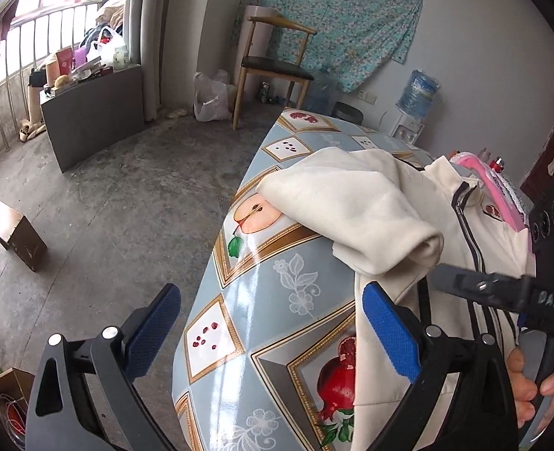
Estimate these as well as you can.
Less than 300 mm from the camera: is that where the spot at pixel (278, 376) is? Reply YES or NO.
YES
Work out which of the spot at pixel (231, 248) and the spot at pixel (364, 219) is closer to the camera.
spot at pixel (364, 219)
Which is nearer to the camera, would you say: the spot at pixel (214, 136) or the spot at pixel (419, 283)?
spot at pixel (419, 283)
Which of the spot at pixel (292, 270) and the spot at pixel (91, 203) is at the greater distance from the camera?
spot at pixel (91, 203)
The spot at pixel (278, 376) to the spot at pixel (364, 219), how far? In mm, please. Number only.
134
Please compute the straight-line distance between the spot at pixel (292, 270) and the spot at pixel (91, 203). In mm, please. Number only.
921
